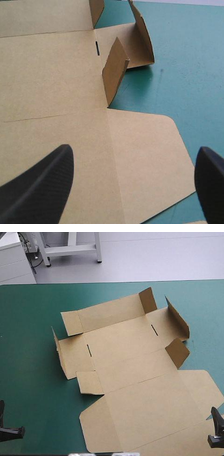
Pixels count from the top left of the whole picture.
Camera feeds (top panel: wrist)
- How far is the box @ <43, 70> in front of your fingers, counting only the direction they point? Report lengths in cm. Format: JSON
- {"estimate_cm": 32.4}
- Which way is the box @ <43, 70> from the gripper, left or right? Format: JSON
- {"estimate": "left"}
